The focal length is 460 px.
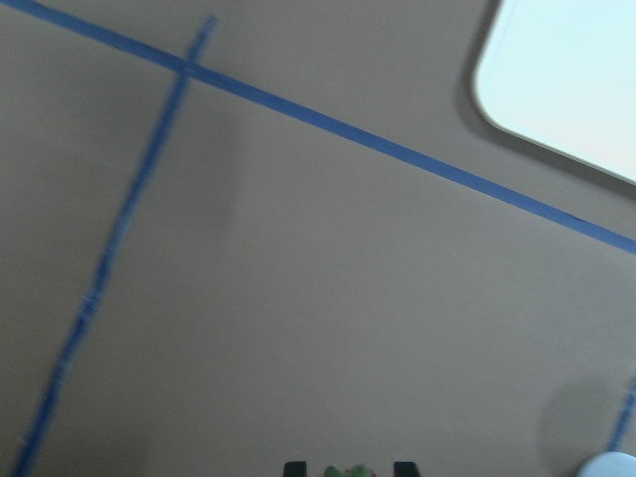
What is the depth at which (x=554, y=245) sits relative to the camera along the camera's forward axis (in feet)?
1.119

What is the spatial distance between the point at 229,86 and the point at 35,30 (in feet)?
0.427

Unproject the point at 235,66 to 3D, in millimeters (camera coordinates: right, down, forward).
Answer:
(-57, -119, 315)

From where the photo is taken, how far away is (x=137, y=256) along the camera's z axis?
12.21 inches

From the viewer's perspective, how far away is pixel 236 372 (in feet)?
1.044

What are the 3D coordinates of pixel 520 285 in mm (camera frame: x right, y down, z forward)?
(148, 33, 339)

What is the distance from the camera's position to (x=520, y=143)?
336mm

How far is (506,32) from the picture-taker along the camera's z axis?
0.334m

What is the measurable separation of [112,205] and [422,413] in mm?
260

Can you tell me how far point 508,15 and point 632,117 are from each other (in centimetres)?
12.1

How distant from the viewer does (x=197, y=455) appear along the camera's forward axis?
31.7 centimetres

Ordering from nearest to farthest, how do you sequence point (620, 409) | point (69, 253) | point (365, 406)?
point (69, 253), point (365, 406), point (620, 409)

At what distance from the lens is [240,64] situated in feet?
1.035

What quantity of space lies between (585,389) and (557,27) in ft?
0.884

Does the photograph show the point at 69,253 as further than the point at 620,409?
No

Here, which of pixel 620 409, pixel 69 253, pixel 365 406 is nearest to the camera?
pixel 69 253

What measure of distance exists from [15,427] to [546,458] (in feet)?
1.228

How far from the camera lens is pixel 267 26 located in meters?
0.317

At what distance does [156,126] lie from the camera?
0.310 meters

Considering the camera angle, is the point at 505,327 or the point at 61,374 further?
the point at 505,327

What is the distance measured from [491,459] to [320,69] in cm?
30.8

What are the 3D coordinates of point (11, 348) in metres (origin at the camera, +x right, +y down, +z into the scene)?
(-0.202, 0.071, 0.303)

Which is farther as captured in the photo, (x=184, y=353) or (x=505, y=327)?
(x=505, y=327)
